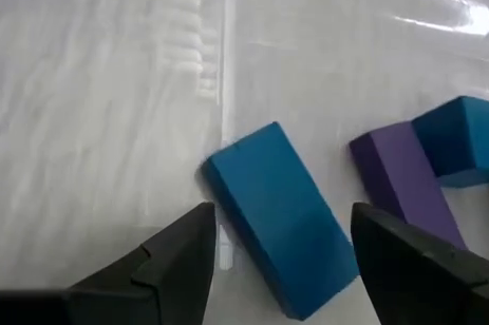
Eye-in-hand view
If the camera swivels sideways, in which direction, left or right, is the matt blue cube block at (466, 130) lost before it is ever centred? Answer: left
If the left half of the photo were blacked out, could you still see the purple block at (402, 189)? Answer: yes
